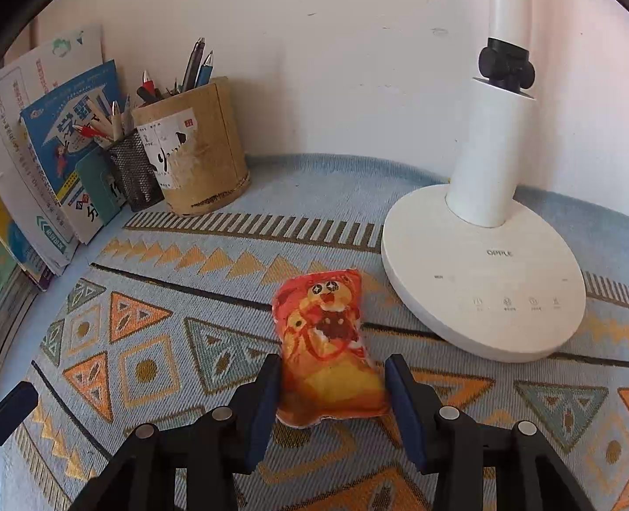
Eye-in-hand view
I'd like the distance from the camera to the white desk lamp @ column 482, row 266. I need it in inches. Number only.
5.5
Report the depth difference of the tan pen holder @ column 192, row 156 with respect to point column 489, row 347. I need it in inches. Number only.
3.9
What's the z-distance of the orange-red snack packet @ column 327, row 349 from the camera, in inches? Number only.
4.2
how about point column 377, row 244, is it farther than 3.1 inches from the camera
yes
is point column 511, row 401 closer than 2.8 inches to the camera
no
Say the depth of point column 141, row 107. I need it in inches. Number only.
7.2
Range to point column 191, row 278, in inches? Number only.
7.3
